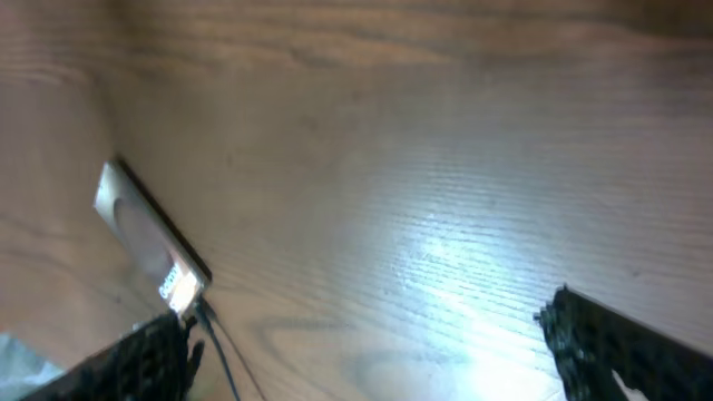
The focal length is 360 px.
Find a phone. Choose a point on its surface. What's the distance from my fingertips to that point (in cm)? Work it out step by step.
Where the fingertips would meet: pixel (352, 331), depth ≈ 9.5 cm
Phone: pixel (164, 255), depth ≈ 34.3 cm
Forward = object depth − fingertip depth = 34.3 − 9.5 = 24.8 cm
Right of the fingertips ≈ -18.0 cm
Down from the fingertips ≈ 1.9 cm
Straight-line distance = √(forward² + right² + down²) = √(24.8² + (-18.0)² + 1.9²) = 30.7 cm
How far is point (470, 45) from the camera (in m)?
0.183
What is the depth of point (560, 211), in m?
0.181
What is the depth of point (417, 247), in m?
0.225
